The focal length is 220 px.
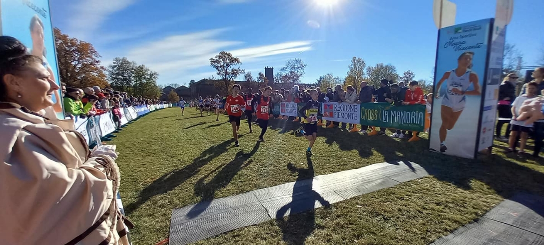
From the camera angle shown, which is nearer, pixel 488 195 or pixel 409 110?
pixel 488 195

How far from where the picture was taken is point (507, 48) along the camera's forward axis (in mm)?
21500

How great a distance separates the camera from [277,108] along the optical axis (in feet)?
57.4

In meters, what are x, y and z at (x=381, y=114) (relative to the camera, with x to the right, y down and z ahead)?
(4.55, -0.33, 9.17)

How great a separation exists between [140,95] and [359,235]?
6729 cm

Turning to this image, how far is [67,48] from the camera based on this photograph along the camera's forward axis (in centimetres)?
3112

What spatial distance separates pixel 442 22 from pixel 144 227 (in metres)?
8.16

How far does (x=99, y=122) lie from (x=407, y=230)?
11.4 metres

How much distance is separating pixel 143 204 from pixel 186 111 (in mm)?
29526

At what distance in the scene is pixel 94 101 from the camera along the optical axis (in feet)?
32.8

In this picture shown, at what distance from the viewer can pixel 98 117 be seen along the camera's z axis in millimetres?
9367

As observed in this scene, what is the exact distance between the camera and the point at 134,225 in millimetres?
3066

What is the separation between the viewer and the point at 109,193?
1.28 meters

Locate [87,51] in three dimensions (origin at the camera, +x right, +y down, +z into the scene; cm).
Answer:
(-2727, -1047, 3259)

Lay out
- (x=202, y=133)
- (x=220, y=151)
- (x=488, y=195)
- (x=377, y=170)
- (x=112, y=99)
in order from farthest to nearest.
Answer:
1. (x=112, y=99)
2. (x=202, y=133)
3. (x=220, y=151)
4. (x=377, y=170)
5. (x=488, y=195)

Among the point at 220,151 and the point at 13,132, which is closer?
the point at 13,132

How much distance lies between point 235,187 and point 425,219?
10.1ft

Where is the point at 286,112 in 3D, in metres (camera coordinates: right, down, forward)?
(1.02, -0.70, 15.80)

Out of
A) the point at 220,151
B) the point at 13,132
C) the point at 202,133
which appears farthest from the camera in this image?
the point at 202,133

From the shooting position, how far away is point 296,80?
47.9 metres

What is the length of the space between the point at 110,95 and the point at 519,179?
2086cm

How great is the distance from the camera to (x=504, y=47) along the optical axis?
5.54 m

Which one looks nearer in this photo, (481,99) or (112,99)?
(481,99)
